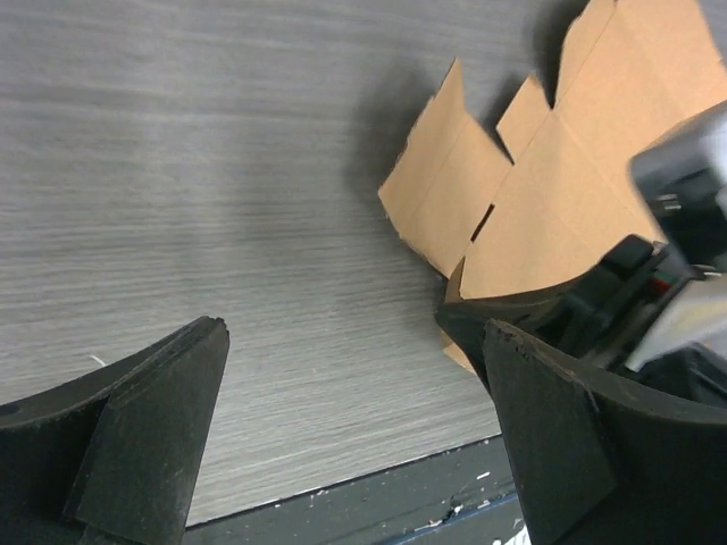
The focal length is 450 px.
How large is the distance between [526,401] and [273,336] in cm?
16.9

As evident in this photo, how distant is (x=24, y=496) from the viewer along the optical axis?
0.199ft

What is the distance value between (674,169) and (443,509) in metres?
0.309

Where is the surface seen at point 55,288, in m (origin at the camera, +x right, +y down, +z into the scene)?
(-0.141, 0.006, 0.201)

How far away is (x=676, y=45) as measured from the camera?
0.354m

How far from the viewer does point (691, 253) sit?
12.1 centimetres

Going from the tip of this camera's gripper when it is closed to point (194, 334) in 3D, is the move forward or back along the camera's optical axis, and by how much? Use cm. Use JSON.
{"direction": "back", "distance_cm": 2.3}

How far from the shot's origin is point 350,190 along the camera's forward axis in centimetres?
25.6

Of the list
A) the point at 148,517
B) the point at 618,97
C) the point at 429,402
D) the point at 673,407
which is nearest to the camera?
the point at 673,407

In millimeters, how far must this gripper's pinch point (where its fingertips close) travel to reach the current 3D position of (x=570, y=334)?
77

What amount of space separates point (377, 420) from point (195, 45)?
24.0cm

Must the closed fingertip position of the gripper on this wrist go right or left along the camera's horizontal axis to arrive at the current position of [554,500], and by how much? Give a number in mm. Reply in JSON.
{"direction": "right", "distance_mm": 45}

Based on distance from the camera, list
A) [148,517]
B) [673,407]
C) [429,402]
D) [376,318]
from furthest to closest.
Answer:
[429,402], [376,318], [148,517], [673,407]

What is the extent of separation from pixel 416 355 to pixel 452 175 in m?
0.121

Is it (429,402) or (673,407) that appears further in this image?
(429,402)

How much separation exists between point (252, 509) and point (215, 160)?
0.205 meters

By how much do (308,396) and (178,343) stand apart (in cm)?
16.4

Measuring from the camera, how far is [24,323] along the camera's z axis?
199 millimetres

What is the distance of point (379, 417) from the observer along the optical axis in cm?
29.7

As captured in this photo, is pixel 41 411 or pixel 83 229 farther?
pixel 83 229

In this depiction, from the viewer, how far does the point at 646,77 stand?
1.141ft

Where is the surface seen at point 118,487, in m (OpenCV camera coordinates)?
(-0.046, 0.040, 0.083)

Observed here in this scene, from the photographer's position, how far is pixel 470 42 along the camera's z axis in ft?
0.891

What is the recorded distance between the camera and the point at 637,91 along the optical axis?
13.64 inches

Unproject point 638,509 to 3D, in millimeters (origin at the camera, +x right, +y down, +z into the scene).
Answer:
(44, 37, 70)

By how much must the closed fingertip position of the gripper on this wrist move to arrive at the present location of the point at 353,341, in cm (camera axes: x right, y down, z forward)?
(-0.3, 2.3, 12.7)

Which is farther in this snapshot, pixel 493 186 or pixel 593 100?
pixel 593 100
